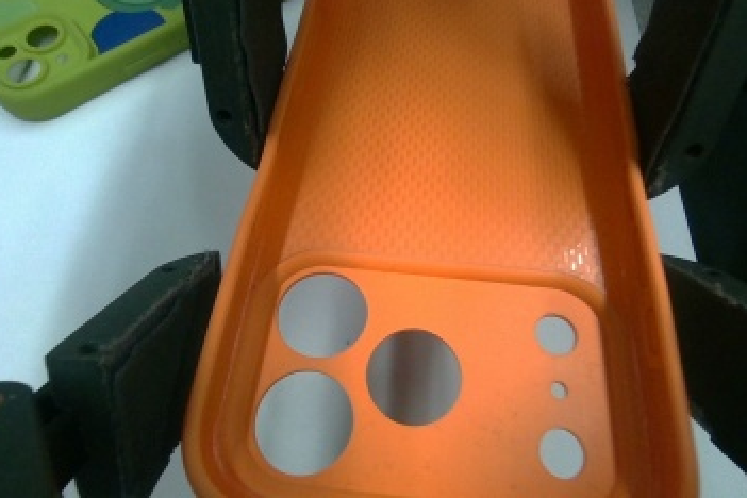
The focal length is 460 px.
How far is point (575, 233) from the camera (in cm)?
9.2
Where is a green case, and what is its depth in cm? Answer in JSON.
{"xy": [43, 41], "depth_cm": 18.8}
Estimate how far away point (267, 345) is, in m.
0.08
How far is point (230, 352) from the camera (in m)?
0.07
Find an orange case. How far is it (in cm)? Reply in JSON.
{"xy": [439, 252], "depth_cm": 9.1}
